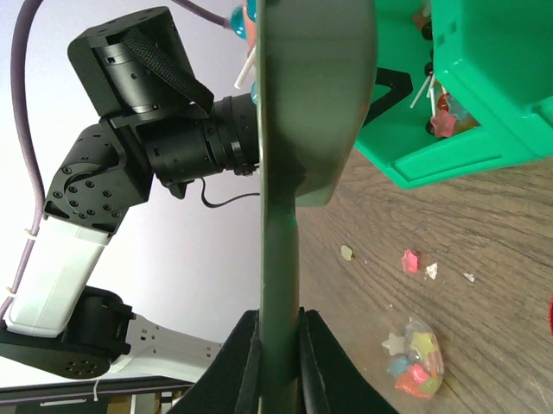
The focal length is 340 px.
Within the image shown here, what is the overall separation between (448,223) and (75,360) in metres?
0.419

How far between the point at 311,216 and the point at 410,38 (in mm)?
377

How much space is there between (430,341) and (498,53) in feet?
0.716

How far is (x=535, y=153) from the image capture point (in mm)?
162

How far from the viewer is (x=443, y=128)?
0.253m

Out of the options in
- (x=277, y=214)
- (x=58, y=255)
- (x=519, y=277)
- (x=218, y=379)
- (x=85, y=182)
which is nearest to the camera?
(x=218, y=379)

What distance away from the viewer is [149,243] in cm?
78.7

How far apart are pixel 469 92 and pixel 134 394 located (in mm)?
994

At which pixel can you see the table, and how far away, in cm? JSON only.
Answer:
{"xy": [501, 233], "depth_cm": 21.9}

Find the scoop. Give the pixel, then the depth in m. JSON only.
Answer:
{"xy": [298, 129], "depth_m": 0.085}

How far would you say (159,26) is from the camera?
21.0 cm

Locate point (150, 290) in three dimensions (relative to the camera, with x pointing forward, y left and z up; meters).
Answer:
(0.815, 0.301, -0.203)

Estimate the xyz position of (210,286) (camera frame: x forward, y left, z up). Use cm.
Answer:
(84.7, 16.2, -20.1)

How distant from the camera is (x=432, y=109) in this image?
26.4 cm

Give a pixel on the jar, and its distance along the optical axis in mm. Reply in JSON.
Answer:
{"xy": [415, 355], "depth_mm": 291}

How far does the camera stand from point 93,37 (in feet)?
0.674

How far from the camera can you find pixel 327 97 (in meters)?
0.080

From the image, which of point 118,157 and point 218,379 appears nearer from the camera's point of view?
point 218,379

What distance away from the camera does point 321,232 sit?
56.5cm

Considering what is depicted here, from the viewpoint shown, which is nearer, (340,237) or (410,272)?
(410,272)
